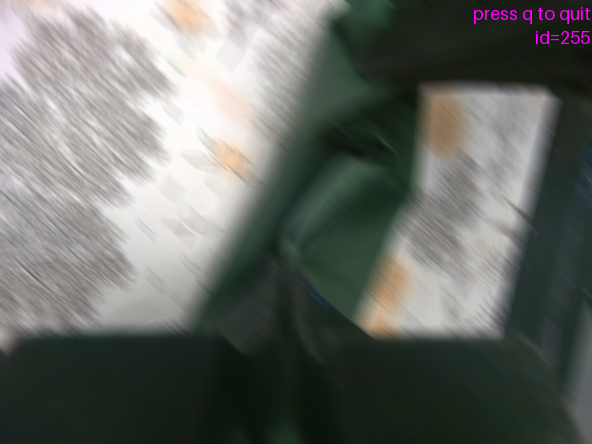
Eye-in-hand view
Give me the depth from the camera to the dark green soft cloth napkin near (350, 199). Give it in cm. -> The dark green soft cloth napkin near (350, 199) sits about 16.0 cm away.
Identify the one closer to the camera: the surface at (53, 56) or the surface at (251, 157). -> That would be the surface at (53, 56).
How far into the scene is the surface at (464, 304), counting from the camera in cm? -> Around 24.3 cm.
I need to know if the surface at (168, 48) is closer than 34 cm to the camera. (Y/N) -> Y
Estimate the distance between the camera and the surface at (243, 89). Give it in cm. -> 16.4 cm from the camera.
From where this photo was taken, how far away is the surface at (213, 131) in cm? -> The surface at (213, 131) sits about 15.8 cm away.
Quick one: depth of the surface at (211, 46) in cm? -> 15.6 cm.
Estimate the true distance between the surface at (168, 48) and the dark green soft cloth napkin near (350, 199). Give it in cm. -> Estimated: 9.9 cm.
